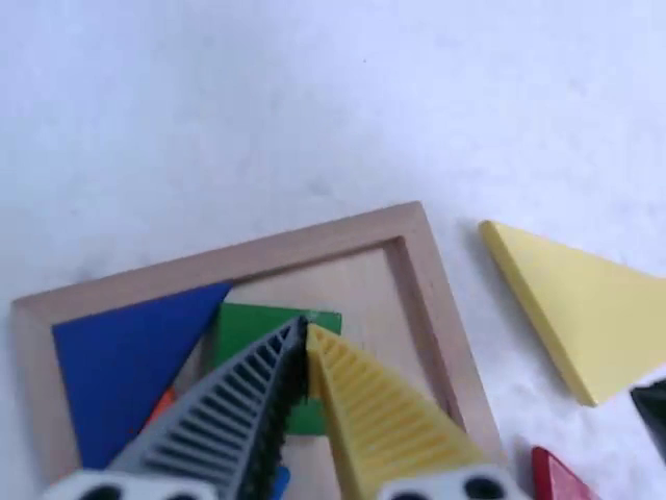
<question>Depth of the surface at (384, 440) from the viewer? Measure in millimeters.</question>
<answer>84</answer>
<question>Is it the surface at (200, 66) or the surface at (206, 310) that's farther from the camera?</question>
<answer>surface at (200, 66)</answer>
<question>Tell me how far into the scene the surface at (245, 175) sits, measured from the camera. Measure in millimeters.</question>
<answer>152</answer>
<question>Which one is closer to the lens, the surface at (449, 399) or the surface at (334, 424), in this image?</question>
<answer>surface at (334, 424)</answer>
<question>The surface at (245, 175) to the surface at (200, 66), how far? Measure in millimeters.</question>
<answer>40</answer>
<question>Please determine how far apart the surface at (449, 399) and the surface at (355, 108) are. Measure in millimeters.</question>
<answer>100</answer>
